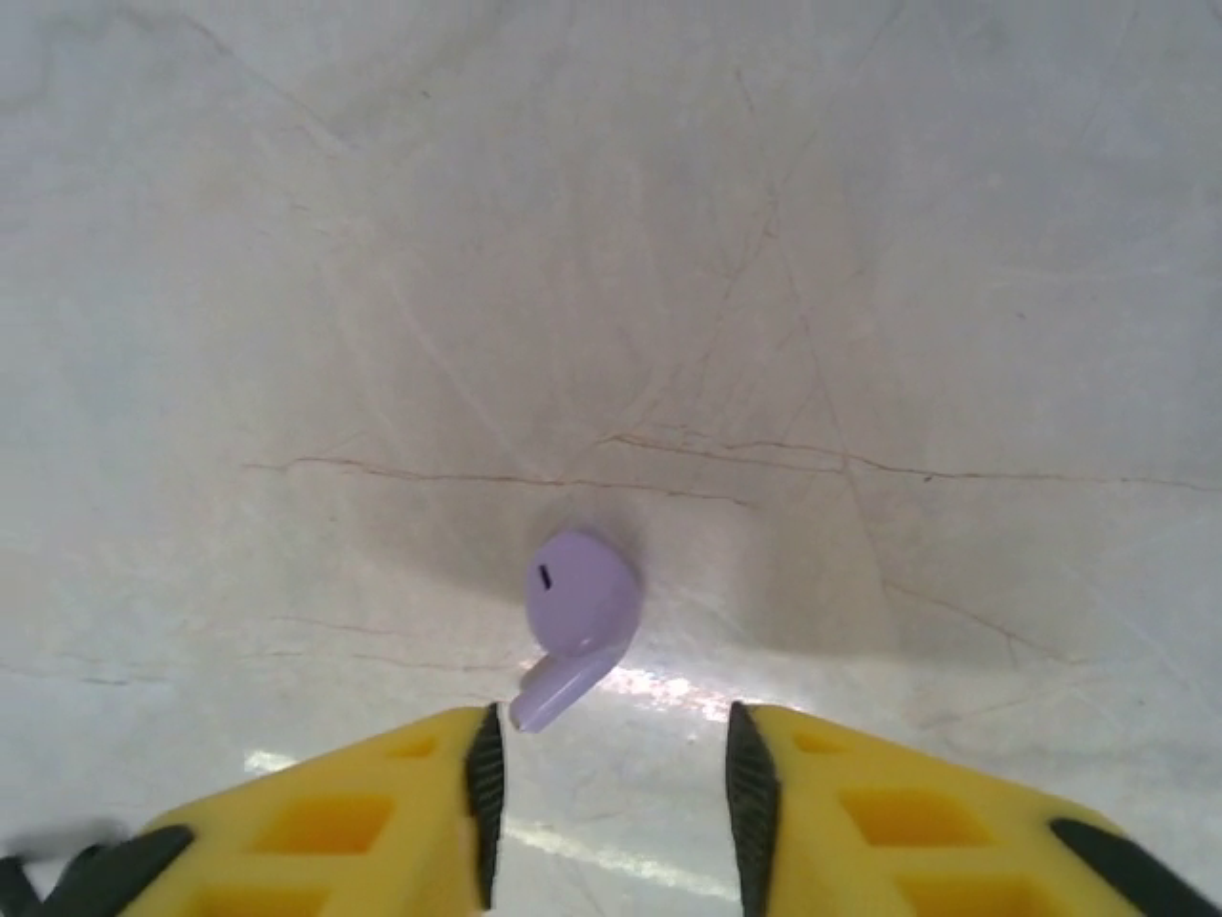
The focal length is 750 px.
<question>How much jaw opening does the pale lavender stemmed plastic earbud located at <583, 593> require, in mm? Tell me briefly.</question>
<answer>Around 13 millimetres, I'd say.</answer>
<question>Let me know the depth of the pale lavender stemmed plastic earbud located at <583, 593>. Use mm. Tell me briefly.</question>
<answer>It's 101 millimetres away.</answer>
<question>Could you tell me how long the pale lavender stemmed plastic earbud located at <583, 593> is in the real world, in mm? Tell me briefly.</question>
<answer>I'd put the pale lavender stemmed plastic earbud located at <583, 593> at 25 millimetres.</answer>
